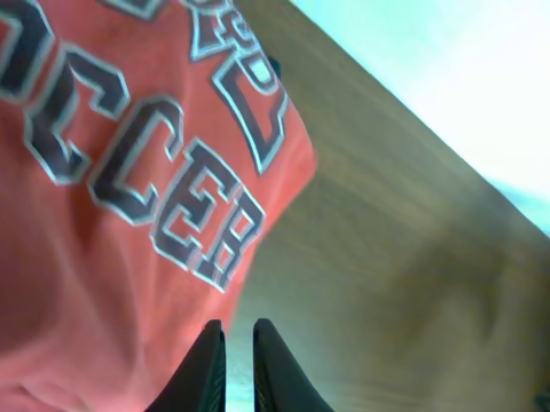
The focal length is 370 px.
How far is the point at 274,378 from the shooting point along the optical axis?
6.5 cm

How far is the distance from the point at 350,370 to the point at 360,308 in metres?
0.081

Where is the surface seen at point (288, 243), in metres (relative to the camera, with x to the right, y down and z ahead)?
(0.013, 0.040, 0.408)

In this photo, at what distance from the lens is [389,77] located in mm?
474

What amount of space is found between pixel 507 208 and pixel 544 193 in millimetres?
81

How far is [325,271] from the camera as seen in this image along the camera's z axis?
0.447 m

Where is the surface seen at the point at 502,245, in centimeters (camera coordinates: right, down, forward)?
(43.8, 7.7, 75.4)

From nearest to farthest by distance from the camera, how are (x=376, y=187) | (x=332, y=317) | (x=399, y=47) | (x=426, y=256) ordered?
1. (x=399, y=47)
2. (x=332, y=317)
3. (x=376, y=187)
4. (x=426, y=256)

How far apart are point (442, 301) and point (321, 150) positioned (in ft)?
1.203

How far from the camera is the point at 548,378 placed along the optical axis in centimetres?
97.5

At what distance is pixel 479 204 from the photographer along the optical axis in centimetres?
68.3

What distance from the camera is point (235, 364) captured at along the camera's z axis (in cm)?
37.3

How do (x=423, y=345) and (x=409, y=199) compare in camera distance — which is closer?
(x=409, y=199)

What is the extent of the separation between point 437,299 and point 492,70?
35.7 centimetres

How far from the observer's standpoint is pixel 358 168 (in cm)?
47.3

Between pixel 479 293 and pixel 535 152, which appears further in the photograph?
pixel 479 293

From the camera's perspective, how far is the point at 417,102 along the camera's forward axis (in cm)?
51.2

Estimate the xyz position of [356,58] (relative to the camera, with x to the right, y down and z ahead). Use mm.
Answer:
(97, -176, 455)

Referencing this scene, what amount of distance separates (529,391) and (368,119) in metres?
0.837

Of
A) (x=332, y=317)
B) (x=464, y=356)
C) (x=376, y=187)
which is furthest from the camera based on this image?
(x=464, y=356)

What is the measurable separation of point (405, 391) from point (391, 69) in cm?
46.3

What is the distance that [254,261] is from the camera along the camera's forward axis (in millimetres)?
381

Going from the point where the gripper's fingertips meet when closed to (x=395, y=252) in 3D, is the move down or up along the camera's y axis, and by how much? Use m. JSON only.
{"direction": "down", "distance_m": 0.031}

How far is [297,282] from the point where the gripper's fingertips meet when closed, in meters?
0.331

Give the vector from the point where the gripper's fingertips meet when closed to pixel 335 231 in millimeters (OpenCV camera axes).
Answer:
(80, -3, 358)

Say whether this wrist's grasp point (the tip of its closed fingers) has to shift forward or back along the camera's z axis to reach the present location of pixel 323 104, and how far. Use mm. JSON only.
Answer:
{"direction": "forward", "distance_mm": 334}
